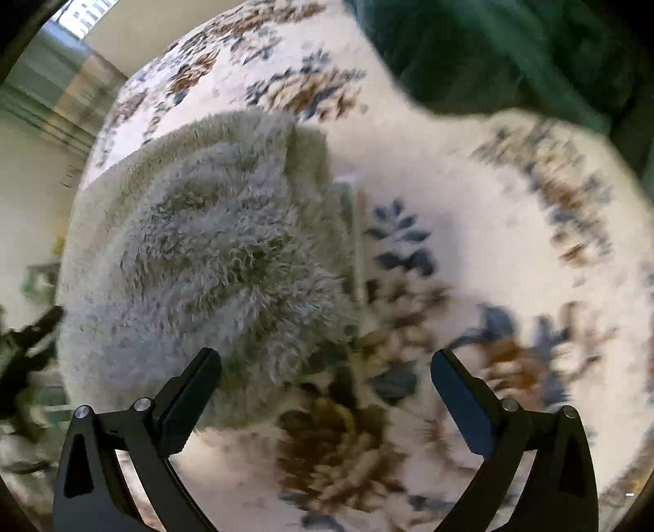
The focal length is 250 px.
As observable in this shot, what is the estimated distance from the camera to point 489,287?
81 millimetres

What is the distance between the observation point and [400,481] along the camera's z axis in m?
0.077

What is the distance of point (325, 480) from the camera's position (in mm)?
83

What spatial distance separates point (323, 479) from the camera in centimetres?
8.4

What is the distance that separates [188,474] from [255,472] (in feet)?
0.159

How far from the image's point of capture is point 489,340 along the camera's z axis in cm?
7.9

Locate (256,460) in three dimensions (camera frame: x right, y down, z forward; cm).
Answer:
(-2.9, 8.1, 9.2)

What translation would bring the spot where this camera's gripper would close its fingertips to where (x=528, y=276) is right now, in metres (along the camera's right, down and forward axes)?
(0.084, -0.039, -0.052)

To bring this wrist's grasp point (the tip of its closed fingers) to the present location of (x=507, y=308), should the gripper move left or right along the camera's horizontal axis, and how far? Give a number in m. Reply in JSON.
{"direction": "right", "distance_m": 0.071}

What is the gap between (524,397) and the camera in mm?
70

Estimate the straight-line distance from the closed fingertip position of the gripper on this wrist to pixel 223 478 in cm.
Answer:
8.9

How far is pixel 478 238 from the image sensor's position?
0.281 feet

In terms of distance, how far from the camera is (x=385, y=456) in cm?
8.1

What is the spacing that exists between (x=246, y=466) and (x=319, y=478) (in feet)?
0.116

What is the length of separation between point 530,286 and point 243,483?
0.515 ft

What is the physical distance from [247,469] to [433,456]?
0.083 meters

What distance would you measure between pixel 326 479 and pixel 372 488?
0.020m

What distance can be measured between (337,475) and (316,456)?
0.013 m

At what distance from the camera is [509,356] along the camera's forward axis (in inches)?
2.96

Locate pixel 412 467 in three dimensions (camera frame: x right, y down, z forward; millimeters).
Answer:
(37, 75, 77)

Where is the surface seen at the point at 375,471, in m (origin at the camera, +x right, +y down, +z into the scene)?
(0.022, 0.077, 0.080)

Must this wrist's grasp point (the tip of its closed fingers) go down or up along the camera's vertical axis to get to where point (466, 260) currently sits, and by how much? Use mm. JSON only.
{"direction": "up", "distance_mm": 45}
